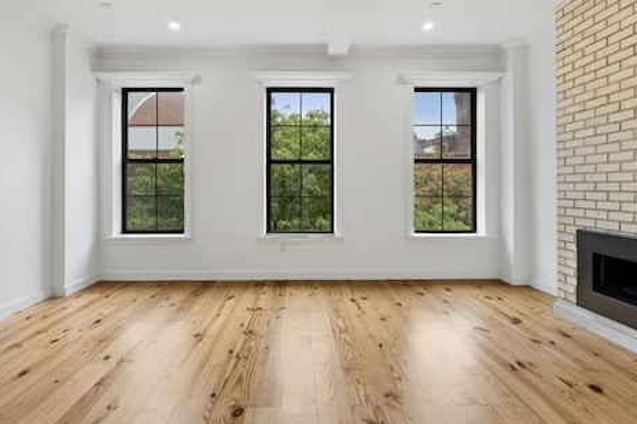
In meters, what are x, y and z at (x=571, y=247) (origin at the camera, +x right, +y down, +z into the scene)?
(1.99, 0.27, 3.21)

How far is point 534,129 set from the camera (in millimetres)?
4021

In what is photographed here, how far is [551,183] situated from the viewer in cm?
381

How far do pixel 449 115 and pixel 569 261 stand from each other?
2.08 metres

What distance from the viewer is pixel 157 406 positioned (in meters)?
1.86

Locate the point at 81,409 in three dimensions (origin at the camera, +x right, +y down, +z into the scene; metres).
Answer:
(-1.09, 0.90, 1.82)

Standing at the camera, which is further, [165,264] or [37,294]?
[165,264]

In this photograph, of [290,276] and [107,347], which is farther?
[290,276]

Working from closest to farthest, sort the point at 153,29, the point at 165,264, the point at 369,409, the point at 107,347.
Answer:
1. the point at 369,409
2. the point at 107,347
3. the point at 153,29
4. the point at 165,264

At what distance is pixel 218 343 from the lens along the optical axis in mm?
2607

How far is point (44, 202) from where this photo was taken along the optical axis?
3458 millimetres

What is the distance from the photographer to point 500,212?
4461 millimetres

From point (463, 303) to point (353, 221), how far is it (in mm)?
1390

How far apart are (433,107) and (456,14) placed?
1.28 metres

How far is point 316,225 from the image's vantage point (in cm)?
457

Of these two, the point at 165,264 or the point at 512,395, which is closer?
the point at 512,395

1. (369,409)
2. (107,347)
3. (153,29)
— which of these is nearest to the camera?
(369,409)

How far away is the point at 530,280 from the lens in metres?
4.24

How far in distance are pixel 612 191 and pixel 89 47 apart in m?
4.84

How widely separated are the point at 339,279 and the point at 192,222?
1734 mm

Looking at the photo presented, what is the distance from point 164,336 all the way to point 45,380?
2.41ft

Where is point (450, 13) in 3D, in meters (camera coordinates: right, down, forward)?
(1.16, -1.76, 3.37)

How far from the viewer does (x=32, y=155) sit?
10.7 ft
